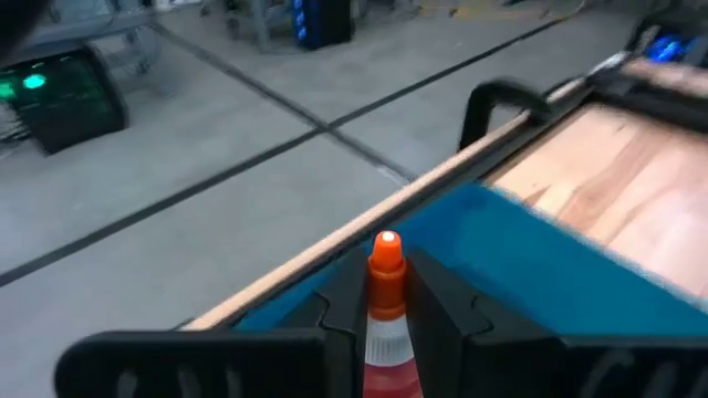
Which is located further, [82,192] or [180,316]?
[82,192]

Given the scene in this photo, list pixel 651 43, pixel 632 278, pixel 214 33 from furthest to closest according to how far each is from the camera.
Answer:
pixel 214 33 → pixel 651 43 → pixel 632 278

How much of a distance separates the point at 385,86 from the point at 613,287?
2369 millimetres

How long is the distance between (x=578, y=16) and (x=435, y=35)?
1534mm

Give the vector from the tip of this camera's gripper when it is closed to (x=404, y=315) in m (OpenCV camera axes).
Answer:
(0.003, 0.012, -0.010)

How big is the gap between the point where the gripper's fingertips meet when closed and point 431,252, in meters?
0.15

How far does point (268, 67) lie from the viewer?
2.77 meters

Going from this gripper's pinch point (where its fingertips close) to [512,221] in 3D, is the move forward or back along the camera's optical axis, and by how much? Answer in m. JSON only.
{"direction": "forward", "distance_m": 0.117}

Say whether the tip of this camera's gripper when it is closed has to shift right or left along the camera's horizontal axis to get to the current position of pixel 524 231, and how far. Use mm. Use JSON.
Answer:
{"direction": "right", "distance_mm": 94}

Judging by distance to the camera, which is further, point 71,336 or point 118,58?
point 118,58

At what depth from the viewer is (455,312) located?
6.6 cm

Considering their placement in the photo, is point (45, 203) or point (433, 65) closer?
point (45, 203)

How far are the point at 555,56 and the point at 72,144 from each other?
3.32 m

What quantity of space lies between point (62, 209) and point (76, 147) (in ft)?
1.96

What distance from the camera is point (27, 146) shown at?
6.828ft

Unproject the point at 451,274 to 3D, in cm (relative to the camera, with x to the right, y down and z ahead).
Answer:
(2.2, 1.7, 8.4)

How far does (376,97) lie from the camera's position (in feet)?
7.55

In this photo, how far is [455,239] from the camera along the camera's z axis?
25.7 cm

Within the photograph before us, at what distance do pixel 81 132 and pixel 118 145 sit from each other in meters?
0.24

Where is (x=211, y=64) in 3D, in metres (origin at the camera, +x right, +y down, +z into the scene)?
(-1.172, -1.115, 2.886)

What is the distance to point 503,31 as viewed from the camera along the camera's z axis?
3.18m

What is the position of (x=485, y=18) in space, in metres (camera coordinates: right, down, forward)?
(1.271, -1.822, 3.519)

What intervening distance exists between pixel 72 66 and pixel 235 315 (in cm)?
243.1

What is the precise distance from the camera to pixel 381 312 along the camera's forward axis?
98mm

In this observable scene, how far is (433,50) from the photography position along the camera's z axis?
2894 millimetres

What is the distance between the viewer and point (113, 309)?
4.028 ft

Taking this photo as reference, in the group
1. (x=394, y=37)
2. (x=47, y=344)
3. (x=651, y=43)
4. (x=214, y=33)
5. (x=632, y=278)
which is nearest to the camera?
(x=632, y=278)
